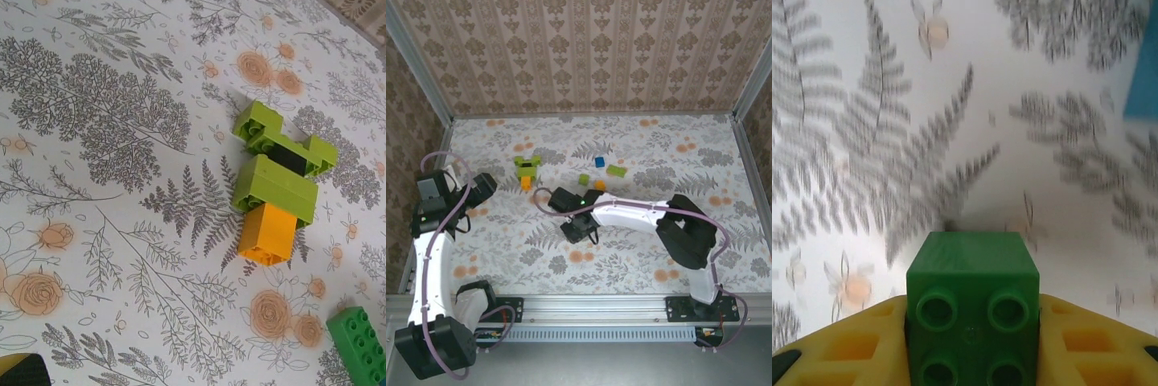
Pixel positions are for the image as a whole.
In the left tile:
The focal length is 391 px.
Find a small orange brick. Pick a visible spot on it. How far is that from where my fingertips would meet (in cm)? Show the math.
Where the fingertips would meet: pixel (236, 370), depth ≈ 9.4 cm
Small orange brick: pixel (267, 233), depth ≈ 30.3 cm
Forward = object depth − fingertip depth = 30.3 − 9.4 = 20.9 cm
Right of the fingertips ≈ 2.8 cm
Down from the fingertips ≈ -3.0 cm
Straight-line distance = √(forward² + right² + down²) = √(20.9² + 2.8² + (-3.0)²) = 21.3 cm
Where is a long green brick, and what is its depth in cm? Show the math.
Position in the image: (358, 346)
Edge pixels: (340, 356), (377, 340)
Size in pixels = √((377 − 340)² + (356 − 340)²) = 40 px
True size ≈ 3.6 cm
Depth = focal length × true size / size in pixels = 391 × 3.6 / 40 = 35.2 cm
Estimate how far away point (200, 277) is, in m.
0.301
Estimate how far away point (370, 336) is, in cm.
34.1
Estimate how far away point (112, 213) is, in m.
0.281
